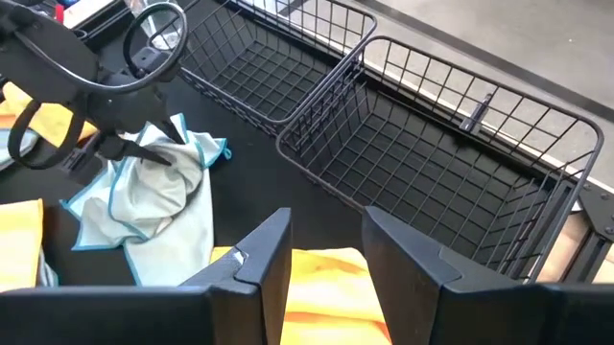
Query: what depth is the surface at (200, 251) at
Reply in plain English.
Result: 413 millimetres.
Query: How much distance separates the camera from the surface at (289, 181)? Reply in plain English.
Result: 453 millimetres from the camera.
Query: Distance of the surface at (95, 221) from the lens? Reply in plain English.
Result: Estimated at 410 millimetres.
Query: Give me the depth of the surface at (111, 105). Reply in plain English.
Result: It's about 309 millimetres away.
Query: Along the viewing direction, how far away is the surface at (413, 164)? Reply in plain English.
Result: It's roughly 451 millimetres from the lens.
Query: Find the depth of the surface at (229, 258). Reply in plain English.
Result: Approximately 69 millimetres.
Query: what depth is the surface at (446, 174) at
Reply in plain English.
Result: 442 millimetres or so.
